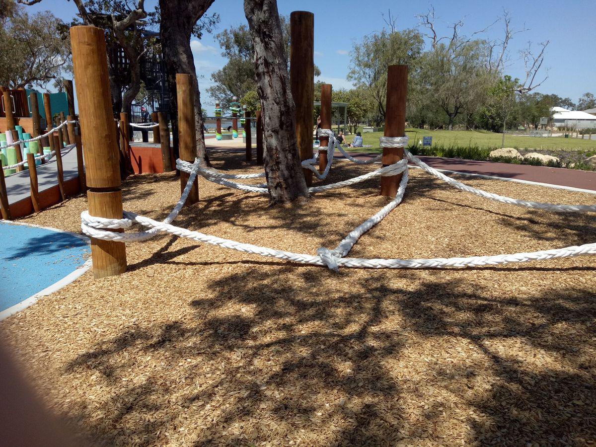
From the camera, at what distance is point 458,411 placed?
213cm

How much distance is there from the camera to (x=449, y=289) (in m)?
3.39

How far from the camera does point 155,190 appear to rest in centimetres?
804

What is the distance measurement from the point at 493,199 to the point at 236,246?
10.3 feet

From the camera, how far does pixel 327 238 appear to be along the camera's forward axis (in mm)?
4574

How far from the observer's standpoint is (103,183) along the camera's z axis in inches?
144

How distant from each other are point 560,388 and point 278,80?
452 centimetres

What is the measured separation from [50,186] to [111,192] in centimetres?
500

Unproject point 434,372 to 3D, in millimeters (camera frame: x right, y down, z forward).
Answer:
(777, 850, 2412)

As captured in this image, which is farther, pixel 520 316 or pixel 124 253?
pixel 124 253

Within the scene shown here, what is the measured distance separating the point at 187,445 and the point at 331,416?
712mm

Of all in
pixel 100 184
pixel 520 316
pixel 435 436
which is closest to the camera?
pixel 435 436

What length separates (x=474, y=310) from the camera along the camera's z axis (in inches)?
120

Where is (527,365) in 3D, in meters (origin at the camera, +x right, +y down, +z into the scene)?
(1.31, 0.81, 2.43)

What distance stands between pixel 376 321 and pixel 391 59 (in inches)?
1463

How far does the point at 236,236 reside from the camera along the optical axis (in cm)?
486

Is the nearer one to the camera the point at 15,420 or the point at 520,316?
the point at 15,420

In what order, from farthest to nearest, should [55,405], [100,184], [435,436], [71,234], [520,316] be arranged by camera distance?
[71,234], [100,184], [520,316], [55,405], [435,436]

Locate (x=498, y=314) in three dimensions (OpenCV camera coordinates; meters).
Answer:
(1.41, 0.64, 2.98)

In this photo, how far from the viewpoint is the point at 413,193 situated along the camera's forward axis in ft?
20.7

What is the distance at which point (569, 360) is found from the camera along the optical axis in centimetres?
245

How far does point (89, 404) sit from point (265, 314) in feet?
4.10

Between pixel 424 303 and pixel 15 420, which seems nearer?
pixel 15 420
